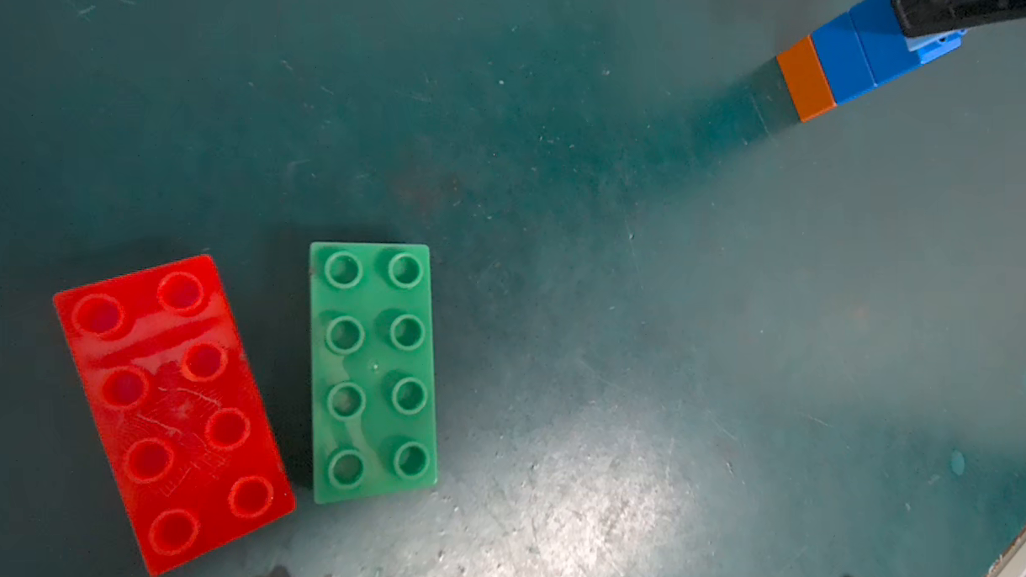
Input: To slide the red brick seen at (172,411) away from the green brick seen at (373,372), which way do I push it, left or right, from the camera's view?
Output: Left.
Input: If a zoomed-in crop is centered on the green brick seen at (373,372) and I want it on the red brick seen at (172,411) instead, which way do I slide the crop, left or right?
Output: Left.
